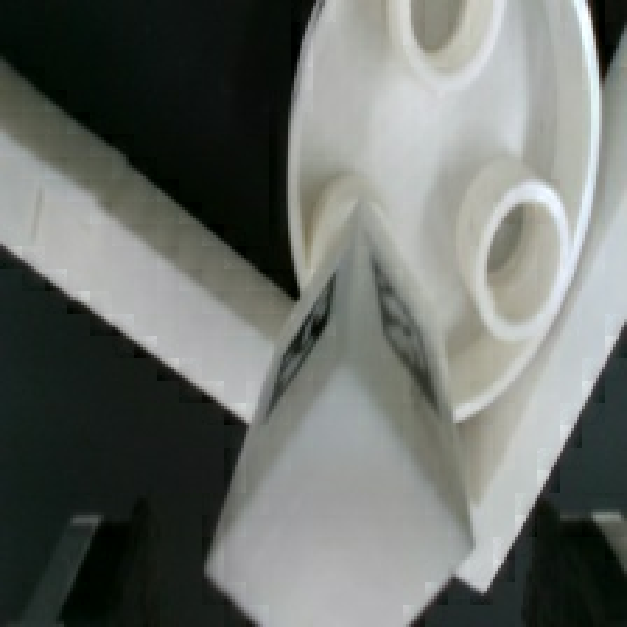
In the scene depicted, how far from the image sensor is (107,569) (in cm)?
7.2

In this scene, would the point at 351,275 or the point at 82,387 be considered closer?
the point at 351,275

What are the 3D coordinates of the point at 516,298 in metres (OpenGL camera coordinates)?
(0.074, 0.002, -0.165)

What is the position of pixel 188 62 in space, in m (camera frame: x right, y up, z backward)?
(-0.046, 0.049, -0.158)

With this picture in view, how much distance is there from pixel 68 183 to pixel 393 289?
0.100 metres

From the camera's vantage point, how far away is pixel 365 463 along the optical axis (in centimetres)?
7.5

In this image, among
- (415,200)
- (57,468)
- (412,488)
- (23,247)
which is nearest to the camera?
(412,488)

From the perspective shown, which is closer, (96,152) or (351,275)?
(351,275)

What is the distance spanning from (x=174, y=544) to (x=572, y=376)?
0.172 meters

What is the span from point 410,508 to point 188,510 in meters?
0.149

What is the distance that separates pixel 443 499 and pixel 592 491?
0.177m

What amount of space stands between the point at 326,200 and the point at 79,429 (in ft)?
0.393

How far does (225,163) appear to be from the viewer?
0.167 meters

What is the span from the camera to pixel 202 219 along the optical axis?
0.171m

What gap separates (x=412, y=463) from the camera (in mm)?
76

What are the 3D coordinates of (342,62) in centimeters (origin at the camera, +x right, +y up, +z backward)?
(0.9, 4.8, -15.3)

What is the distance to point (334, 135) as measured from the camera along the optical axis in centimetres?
15.9

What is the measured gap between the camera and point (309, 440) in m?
0.074

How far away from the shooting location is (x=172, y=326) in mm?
149

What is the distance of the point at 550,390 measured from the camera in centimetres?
16.5

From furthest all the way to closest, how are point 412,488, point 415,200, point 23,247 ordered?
point 415,200 → point 23,247 → point 412,488

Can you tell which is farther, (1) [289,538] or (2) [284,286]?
(2) [284,286]

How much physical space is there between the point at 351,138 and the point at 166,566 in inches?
5.56
